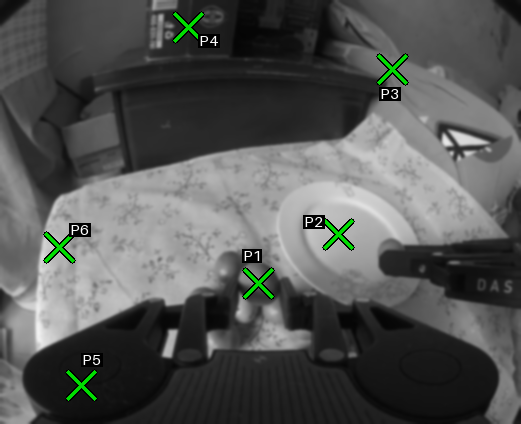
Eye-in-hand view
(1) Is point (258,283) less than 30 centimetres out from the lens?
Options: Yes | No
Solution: Yes
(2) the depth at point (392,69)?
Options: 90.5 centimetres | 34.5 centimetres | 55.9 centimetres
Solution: 34.5 centimetres
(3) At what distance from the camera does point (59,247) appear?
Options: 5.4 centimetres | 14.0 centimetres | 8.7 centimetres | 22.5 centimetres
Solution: 22.5 centimetres
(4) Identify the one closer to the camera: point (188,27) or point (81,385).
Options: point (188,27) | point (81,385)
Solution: point (81,385)
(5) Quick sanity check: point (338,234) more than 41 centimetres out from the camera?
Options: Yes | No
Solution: No
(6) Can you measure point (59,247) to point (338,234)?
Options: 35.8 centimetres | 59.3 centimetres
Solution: 35.8 centimetres
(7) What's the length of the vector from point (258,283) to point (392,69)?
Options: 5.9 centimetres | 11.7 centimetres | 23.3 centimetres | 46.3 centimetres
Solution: 46.3 centimetres
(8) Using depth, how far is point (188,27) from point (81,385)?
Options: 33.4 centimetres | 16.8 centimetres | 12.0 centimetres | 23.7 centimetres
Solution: 33.4 centimetres
